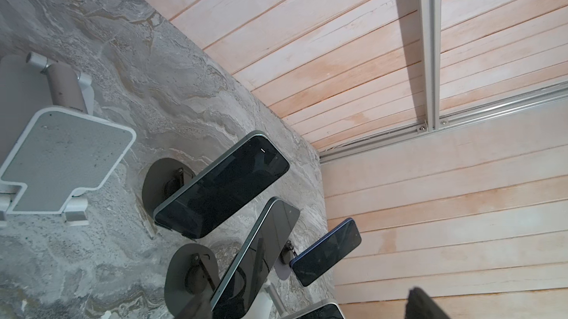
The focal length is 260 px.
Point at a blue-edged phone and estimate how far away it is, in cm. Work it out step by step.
Position in the image: (332, 247)
Opposite edges: (295, 275), (357, 229)
Apparent size = sqrt((357 - 295)**2 + (275 - 229)**2) = 77 px
Physical size ~ 14.6 cm
Distance = focal length * physical size / apparent size = 260 * 14.6 / 77 = 49.3 cm
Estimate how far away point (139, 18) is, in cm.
35.2
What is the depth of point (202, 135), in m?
0.410
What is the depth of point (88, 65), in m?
0.280
